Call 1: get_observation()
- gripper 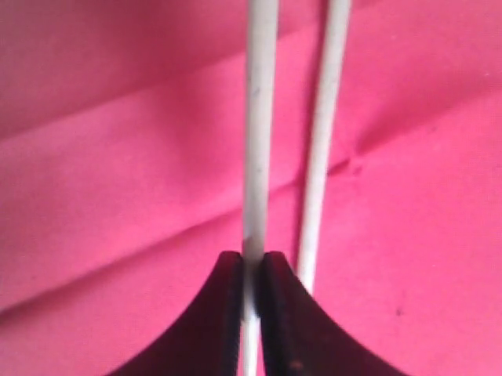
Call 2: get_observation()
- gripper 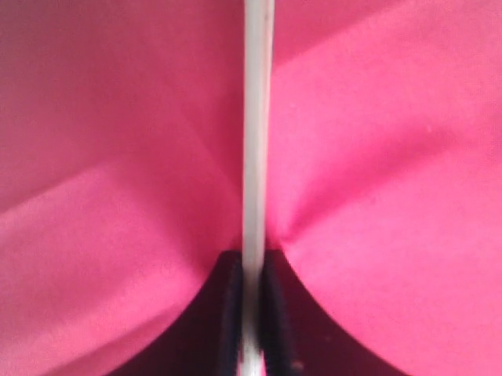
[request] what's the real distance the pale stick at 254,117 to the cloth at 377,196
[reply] 44 millimetres.
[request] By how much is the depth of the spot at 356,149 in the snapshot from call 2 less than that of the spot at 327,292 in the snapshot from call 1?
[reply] 49 millimetres.
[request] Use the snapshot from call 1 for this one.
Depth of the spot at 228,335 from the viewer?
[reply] 74 millimetres.
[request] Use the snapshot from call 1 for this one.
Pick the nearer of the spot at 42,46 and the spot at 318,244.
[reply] The spot at 42,46.
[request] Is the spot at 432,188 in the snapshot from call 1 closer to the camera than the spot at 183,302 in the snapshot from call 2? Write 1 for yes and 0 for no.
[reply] 0
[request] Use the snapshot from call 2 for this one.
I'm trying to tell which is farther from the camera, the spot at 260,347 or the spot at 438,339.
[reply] The spot at 438,339.
